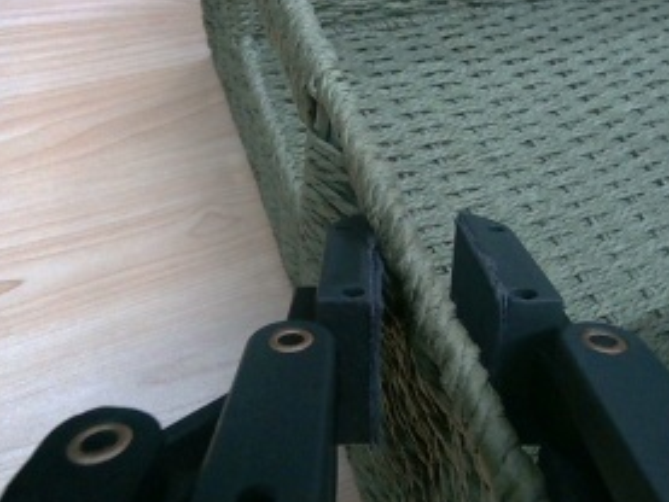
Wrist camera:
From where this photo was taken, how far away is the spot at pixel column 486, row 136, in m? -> 0.253 m
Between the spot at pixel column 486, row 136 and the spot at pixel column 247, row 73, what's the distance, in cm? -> 11.8 cm
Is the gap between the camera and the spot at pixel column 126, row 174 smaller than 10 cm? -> nope
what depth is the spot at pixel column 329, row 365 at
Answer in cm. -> 6.8 cm
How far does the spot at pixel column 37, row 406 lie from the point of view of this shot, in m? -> 0.181 m
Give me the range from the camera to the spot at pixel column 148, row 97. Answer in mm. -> 266 mm
